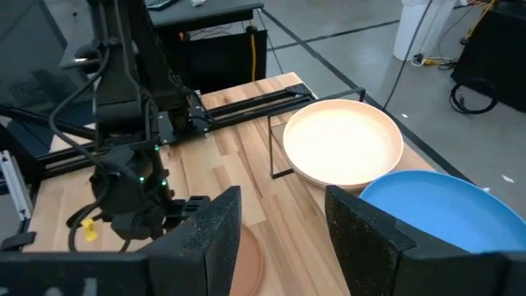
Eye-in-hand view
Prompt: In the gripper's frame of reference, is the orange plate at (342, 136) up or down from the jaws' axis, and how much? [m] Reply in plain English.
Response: In the gripper's frame, the vertical correction needed to align with the orange plate at (342, 136) is 0.094 meters down.

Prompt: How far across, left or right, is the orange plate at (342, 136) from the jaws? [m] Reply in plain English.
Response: To be in line with the orange plate at (342, 136), the fingertips should slide 0.137 meters right.

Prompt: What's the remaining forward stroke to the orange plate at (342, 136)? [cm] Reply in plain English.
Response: The approach depth from the fingertips to the orange plate at (342, 136) is about 36.8 centimeters.

